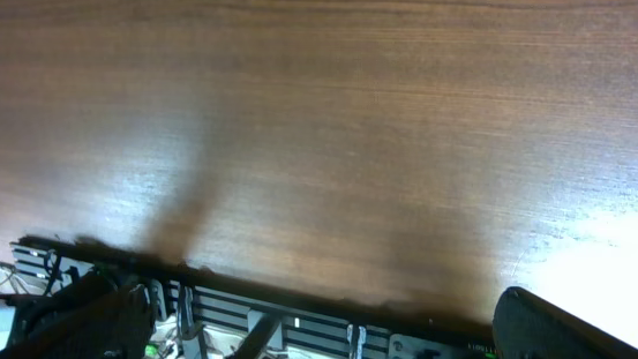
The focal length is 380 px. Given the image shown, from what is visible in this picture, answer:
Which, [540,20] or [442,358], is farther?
[442,358]

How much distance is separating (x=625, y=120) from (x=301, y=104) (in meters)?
0.28

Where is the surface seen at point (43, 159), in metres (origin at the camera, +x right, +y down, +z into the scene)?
(-0.396, -0.028, 0.536)

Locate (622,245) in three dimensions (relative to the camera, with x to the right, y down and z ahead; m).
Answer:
(0.268, 0.058, 0.326)

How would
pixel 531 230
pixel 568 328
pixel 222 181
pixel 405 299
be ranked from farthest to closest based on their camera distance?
pixel 222 181 > pixel 405 299 > pixel 531 230 > pixel 568 328

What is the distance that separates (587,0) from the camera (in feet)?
0.92

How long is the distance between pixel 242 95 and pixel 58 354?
1.176 ft

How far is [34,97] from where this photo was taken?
1.649ft

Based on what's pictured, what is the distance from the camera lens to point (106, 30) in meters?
0.43

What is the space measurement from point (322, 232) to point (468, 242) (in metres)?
0.15

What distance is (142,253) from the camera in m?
0.53

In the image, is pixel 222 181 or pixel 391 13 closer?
pixel 391 13

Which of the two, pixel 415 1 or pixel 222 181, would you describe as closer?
pixel 415 1

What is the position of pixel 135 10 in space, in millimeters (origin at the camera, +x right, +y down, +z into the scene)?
(-204, -187, 409)

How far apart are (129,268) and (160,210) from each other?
0.340 ft

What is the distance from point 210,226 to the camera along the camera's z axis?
47.3cm

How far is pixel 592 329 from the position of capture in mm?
69

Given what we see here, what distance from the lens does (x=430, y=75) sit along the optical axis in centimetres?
33.3

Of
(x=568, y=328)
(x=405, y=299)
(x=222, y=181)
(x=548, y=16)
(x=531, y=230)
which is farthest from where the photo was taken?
(x=222, y=181)

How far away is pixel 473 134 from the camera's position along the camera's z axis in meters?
0.34

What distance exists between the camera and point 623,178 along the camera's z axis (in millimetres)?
310

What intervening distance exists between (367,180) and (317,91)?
0.10 m

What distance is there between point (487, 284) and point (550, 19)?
0.821 ft
